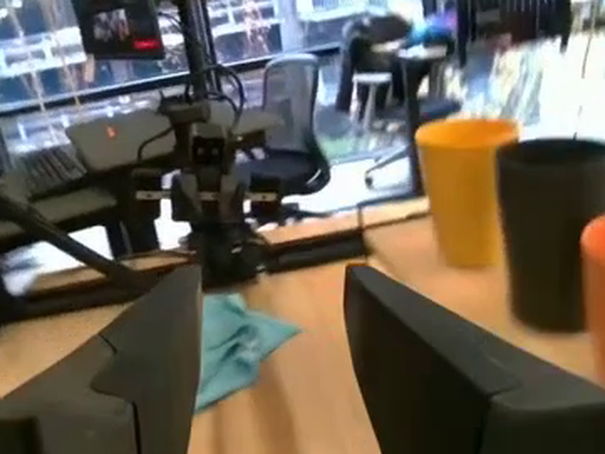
Measured from the camera, the yellow-orange cup at [458, 190] is 46 cm away.
Horizontally, the yellow-orange cup at [458, 190] is offset from the gripper to the right.
The remaining forward travel before the fingers are even with the black cup at [558, 173] is 23 cm.
Seen from the wrist camera, the black cup at [558, 173] is offset from the fingertips by 20 cm to the right.
